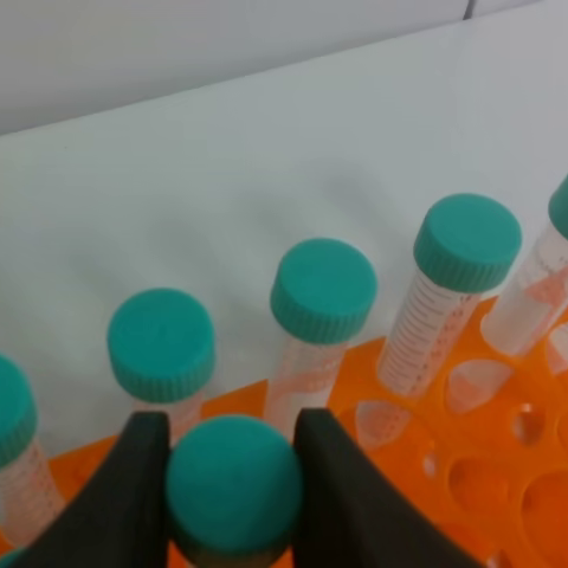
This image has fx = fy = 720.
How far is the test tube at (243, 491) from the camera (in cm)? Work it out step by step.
Actual span ~ 2.0 cm
Endpoints: (166, 491), (302, 491)
Span in the image = 302 - 166 = 136 px
Depth = focal length * actual span / span in the image = 720 * 2.0 / 136 = 10.6 cm
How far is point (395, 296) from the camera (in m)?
0.278
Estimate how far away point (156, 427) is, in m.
0.112
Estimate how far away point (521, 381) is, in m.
0.205
